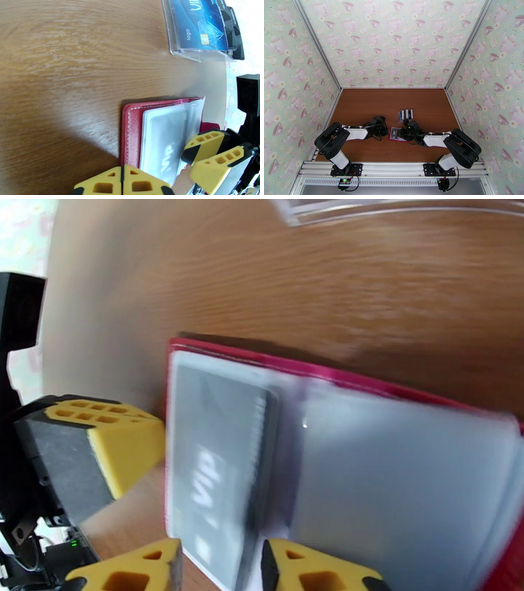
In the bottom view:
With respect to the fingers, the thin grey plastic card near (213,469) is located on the left.
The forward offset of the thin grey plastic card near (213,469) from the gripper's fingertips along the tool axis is 3.1cm.
